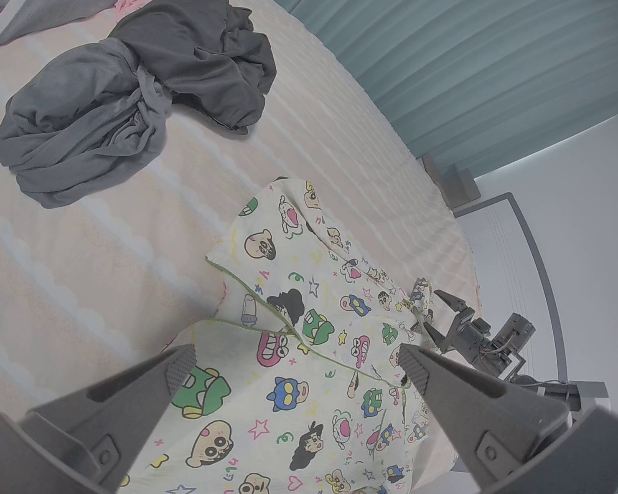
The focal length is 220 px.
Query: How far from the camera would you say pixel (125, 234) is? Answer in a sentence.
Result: From the viewpoint of this photo, pixel (125, 234) is 15.7 cm away.
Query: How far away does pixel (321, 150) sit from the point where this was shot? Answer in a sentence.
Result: In camera coordinates, pixel (321, 150) has a depth of 42.6 cm.
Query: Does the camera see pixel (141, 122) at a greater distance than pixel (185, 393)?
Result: Yes
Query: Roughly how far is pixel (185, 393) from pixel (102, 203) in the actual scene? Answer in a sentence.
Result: Between pixel (185, 393) and pixel (102, 203), the distance is 18.1 cm.
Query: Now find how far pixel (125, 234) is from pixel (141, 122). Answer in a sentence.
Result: Pixel (141, 122) and pixel (125, 234) sit about 12.1 cm from each other.
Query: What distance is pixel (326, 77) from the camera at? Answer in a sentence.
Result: The z-distance from the camera to pixel (326, 77) is 62.5 cm.
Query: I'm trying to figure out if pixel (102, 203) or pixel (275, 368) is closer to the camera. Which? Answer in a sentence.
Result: Between pixel (102, 203) and pixel (275, 368), the lens is nearest to pixel (102, 203).
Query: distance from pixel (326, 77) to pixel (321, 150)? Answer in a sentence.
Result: The Euclidean distance from pixel (326, 77) to pixel (321, 150) measures 43.4 cm.
